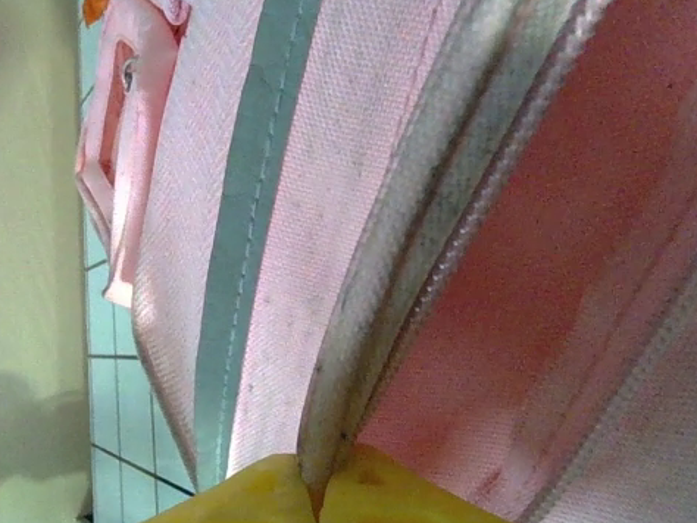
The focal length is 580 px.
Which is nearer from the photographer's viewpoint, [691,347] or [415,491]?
[415,491]

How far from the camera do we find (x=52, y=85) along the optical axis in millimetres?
737

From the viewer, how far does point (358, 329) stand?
0.074 meters

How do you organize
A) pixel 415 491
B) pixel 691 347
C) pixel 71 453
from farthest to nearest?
pixel 71 453
pixel 691 347
pixel 415 491

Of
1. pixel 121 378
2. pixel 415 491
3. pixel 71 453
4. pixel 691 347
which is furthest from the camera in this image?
pixel 71 453

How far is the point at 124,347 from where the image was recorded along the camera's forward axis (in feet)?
1.778

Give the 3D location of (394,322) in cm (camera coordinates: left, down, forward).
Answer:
(-0.6, 0.8, 7.4)

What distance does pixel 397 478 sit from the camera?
7.9cm

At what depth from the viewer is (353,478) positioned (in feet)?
0.260

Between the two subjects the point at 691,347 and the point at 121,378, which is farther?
the point at 121,378

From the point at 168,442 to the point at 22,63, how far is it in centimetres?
55.5

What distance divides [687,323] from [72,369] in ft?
2.447

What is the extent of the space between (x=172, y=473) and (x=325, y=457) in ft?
1.356

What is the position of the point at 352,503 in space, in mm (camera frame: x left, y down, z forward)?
(0, 30, 72)

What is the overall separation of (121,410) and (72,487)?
235mm

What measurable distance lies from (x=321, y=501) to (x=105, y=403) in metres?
0.589

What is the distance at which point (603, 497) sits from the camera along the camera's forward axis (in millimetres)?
110

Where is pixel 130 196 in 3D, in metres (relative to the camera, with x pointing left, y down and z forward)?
(0.082, -0.025, 0.213)

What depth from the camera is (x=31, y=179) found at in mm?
708

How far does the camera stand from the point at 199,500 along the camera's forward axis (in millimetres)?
73

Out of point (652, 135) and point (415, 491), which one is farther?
point (652, 135)

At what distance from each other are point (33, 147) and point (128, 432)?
0.409 meters

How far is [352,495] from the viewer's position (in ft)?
0.243
